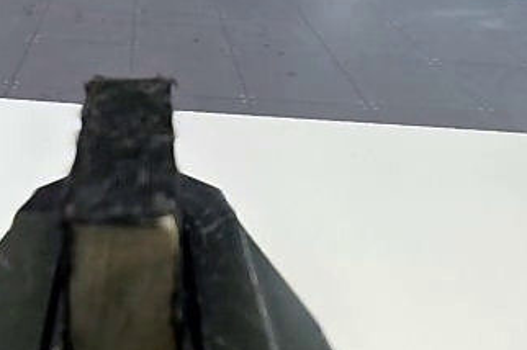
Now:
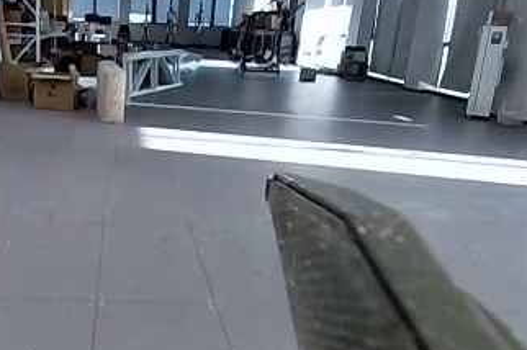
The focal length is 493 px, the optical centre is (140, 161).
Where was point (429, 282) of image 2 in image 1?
on the gripper
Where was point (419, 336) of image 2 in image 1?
on the gripper
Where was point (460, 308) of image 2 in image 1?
on the gripper
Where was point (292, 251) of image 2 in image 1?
on the gripper
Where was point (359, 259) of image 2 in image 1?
on the gripper
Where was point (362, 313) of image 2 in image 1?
on the gripper
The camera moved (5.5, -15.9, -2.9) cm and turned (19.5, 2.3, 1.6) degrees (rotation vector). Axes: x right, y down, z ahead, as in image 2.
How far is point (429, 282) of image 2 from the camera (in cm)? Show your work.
Same point in image 1: it moves with the camera, so can't triangulate
Estimated depth ≈ 6.0 cm
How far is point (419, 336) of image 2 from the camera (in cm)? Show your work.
Same point in image 1: it moves with the camera, so can't triangulate
Estimated depth ≈ 5.4 cm
